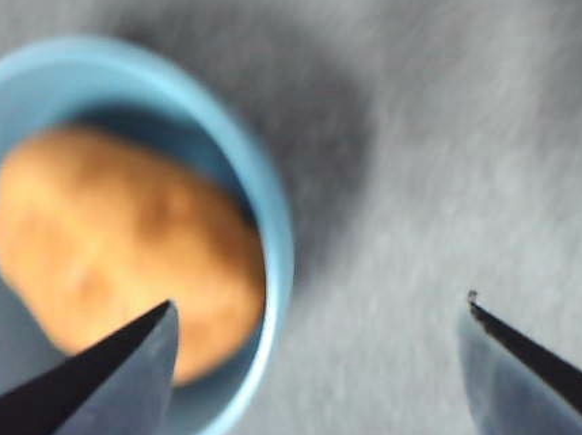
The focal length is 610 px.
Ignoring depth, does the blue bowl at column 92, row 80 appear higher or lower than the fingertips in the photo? Higher.
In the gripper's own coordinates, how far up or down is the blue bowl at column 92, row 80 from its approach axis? Up by 3.9 cm.
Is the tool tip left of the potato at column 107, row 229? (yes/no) No.
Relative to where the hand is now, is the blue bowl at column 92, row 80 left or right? Left.
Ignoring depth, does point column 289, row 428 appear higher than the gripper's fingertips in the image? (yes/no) No.
